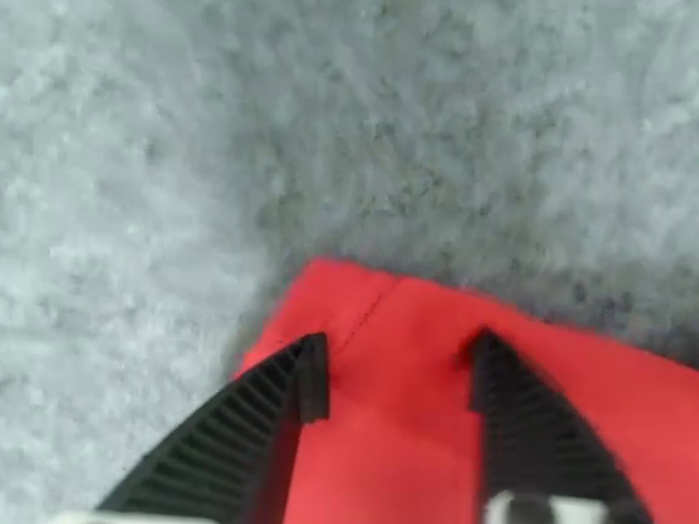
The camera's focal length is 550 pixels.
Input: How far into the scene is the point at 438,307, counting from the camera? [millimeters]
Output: 132
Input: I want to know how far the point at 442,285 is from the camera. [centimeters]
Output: 13.9
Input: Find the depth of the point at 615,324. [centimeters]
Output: 14.6
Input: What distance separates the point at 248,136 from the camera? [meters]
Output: 0.131
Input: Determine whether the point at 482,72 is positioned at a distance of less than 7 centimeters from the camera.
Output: No
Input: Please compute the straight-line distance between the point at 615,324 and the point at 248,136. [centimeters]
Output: 10.7
